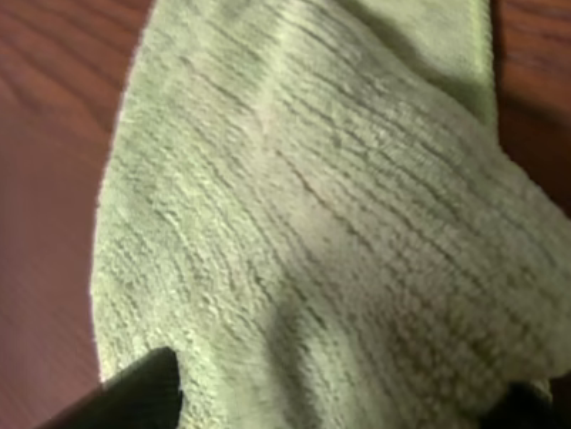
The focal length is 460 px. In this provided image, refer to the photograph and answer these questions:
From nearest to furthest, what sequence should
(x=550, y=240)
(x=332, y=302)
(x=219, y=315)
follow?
(x=550, y=240) → (x=332, y=302) → (x=219, y=315)

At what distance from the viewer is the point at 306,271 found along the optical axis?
0.384ft

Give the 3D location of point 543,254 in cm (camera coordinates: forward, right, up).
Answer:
(8.8, 5.2, -0.8)

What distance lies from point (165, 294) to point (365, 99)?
0.278 feet

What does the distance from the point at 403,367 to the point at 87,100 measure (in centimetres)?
18.7

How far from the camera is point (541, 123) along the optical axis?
0.115 meters

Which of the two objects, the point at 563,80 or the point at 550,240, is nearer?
the point at 550,240

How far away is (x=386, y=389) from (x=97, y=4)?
0.214m

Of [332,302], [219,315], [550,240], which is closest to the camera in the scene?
[550,240]

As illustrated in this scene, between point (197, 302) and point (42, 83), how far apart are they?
0.540ft

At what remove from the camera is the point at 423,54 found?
13.0 cm

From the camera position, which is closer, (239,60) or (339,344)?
(339,344)

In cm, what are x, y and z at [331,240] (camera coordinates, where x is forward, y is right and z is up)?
(11.4, 1.1, -0.6)

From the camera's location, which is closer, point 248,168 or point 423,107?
point 423,107

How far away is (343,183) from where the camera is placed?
114mm

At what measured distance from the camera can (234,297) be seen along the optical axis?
0.428 feet

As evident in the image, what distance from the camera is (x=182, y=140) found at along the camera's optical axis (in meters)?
0.156

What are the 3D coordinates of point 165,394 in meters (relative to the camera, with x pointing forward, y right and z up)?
(0.096, -0.024, -0.037)

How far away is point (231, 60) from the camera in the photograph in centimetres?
15.0

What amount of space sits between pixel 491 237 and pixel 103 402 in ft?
0.256

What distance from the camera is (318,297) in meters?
0.113

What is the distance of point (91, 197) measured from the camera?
208 mm

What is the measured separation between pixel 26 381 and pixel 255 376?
153mm
